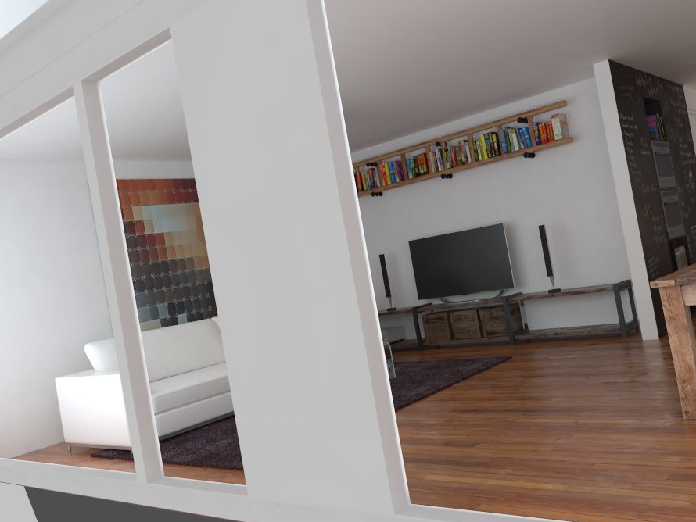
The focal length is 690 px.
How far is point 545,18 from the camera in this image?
4.68 metres

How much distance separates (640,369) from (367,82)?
117 inches

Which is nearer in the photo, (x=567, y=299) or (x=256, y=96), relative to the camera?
(x=256, y=96)

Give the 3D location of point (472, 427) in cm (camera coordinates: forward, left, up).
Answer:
(421, -75, -100)

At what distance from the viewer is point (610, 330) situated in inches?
260

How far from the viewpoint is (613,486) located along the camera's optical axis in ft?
9.48

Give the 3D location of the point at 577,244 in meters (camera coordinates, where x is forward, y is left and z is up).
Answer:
(7.07, -2.32, 0.16)

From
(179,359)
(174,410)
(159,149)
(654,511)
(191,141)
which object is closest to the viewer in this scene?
(654,511)

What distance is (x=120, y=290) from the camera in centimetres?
354

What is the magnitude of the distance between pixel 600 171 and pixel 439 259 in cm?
197

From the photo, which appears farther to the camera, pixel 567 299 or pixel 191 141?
pixel 567 299

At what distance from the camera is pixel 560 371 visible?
545 cm

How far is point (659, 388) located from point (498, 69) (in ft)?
9.48

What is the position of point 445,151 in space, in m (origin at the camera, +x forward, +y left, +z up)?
(7.73, -1.08, 1.21)

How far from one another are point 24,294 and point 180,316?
1.62 metres

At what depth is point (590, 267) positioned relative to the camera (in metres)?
7.02

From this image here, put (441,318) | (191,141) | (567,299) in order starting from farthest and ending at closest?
(441,318) → (567,299) → (191,141)

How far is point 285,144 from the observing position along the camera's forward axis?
2.66 metres

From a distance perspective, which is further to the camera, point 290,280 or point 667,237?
point 667,237

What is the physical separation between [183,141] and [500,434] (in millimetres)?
4042

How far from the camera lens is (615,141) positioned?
621 centimetres

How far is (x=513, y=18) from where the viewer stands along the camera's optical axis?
179 inches

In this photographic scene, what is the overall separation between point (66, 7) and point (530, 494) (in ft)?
11.1
